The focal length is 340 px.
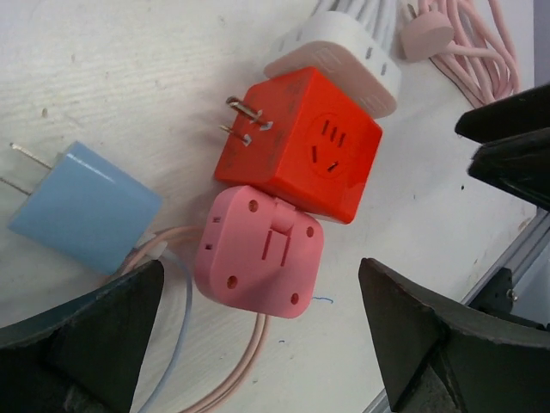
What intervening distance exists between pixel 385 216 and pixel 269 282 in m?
0.164

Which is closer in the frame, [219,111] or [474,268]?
[219,111]

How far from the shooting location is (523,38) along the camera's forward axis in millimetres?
416

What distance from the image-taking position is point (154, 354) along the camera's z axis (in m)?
0.182

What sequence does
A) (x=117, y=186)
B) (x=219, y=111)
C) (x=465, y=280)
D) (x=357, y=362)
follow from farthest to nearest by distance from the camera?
(x=465, y=280), (x=357, y=362), (x=219, y=111), (x=117, y=186)

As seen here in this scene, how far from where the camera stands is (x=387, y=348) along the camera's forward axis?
114 millimetres

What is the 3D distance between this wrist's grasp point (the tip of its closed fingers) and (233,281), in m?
0.016

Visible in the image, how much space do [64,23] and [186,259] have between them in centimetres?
12.2

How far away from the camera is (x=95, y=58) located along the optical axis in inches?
5.88

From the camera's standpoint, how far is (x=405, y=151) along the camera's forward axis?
295 millimetres

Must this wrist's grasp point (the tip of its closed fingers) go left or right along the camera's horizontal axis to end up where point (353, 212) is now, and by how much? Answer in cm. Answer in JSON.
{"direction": "right", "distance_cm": 4.6}

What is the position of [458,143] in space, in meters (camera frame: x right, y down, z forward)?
(0.186, -0.069, 0.348)

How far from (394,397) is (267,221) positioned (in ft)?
0.287

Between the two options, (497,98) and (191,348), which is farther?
(497,98)

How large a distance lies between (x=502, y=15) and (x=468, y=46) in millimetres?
60

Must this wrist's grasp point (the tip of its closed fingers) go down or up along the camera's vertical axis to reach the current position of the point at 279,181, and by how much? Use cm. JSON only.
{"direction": "up", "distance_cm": 3.7}

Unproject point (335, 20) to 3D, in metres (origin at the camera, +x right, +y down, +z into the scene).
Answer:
(0.024, -0.082, 0.145)

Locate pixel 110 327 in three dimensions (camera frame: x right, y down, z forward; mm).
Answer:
(-51, 35, 100)

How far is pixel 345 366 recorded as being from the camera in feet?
0.929

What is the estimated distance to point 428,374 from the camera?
84mm

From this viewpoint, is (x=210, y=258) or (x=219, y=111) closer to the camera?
(x=210, y=258)

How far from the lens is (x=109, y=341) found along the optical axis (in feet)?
0.326

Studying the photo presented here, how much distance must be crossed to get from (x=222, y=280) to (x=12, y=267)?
89 mm

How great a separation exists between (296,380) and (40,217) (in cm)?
20.6

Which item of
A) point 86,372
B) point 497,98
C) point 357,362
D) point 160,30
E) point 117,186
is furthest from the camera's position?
point 497,98

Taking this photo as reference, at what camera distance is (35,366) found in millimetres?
69

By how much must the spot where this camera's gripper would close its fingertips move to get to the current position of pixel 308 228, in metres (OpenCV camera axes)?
(0.023, -0.014, 0.033)
